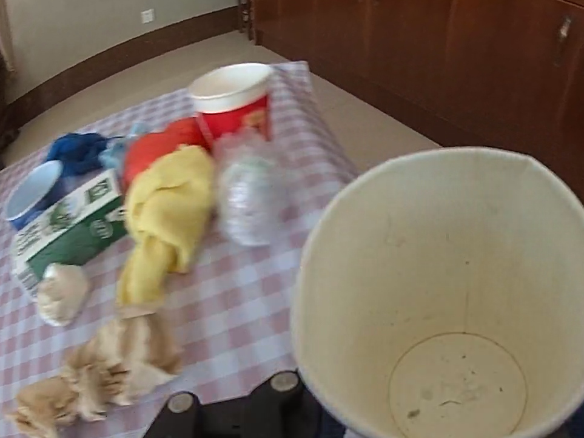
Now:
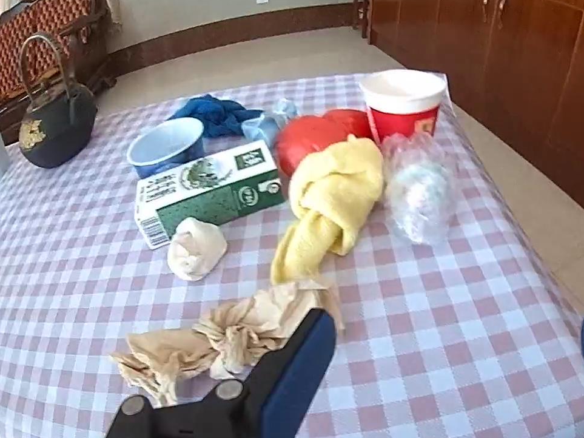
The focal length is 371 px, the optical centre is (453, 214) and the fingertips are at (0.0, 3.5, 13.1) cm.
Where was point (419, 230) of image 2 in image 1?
[248, 232]
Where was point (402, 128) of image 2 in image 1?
[230, 127]
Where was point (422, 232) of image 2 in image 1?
[251, 232]
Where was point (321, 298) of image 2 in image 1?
[152, 323]
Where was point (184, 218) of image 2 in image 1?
[48, 264]
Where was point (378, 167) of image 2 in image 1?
[204, 173]
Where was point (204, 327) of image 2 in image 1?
[64, 371]
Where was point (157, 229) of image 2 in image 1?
[32, 281]
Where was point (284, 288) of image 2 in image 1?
[117, 319]
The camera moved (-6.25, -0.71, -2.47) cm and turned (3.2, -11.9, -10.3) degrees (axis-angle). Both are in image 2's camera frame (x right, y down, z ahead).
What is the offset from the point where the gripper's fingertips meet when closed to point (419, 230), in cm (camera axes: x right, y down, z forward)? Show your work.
In image 1: (248, 232)
Lens distortion: too large to triangulate
Depth ~ 25.5 cm
Right of the camera = (x - centre x) * depth / focal length = (419 - 453) * 25.5 / 371 = -2.3 cm
Down from the camera = (y - centre y) * depth / focal length = (230 - 214) * 25.5 / 371 = 1.1 cm
From the fingertips = (right, down, depth) - fingertips = (-2.3, 1.1, 25.5) - (0.0, 3.5, 13.1) = (-2.3, -2.4, 12.4) cm
Between the fingers? no
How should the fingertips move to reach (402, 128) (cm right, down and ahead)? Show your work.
In image 1: (230, 127)
Lens distortion: too large to triangulate
Depth ~ 30.6 cm
Right of the camera ~ -4.3 cm
Down from the camera ~ -7.3 cm
From the fingertips = (right, down, depth) - fingertips = (-4.3, -7.3, 30.6) - (0.0, 3.5, 13.1) = (-4.3, -10.8, 17.5) cm
Between the fingers? no
